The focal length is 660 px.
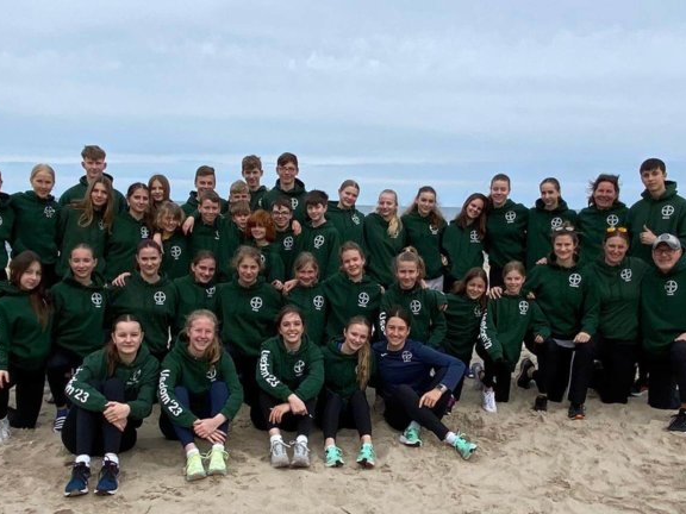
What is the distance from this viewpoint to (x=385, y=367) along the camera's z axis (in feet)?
19.1

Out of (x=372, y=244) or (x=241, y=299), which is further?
(x=372, y=244)

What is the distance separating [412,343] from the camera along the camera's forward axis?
583 cm

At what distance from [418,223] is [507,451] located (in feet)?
9.45

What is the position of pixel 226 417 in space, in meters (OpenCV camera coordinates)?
(-0.89, 1.22, 5.02)

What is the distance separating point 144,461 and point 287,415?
46.0 inches

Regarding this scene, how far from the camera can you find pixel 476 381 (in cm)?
733

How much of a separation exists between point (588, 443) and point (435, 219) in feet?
9.52

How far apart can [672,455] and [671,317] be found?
1466 millimetres

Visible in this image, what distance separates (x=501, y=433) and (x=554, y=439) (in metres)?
0.44

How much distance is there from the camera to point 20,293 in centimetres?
554

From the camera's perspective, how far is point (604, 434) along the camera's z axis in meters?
5.85

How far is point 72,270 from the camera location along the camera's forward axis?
574 centimetres

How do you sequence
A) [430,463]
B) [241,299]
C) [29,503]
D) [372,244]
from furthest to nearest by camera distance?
[372,244], [241,299], [430,463], [29,503]

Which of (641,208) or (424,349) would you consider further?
(641,208)

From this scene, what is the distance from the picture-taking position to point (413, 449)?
17.7ft

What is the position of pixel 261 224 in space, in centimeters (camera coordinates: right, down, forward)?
(-81, -32, 651)

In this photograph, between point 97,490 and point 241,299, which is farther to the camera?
point 241,299

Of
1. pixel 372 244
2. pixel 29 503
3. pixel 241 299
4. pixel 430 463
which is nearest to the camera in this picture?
pixel 29 503

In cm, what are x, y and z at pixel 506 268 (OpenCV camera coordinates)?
(163, 11, 661)

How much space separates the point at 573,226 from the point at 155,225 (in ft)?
14.6

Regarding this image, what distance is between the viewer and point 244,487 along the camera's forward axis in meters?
4.60

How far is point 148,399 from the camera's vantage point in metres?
4.97
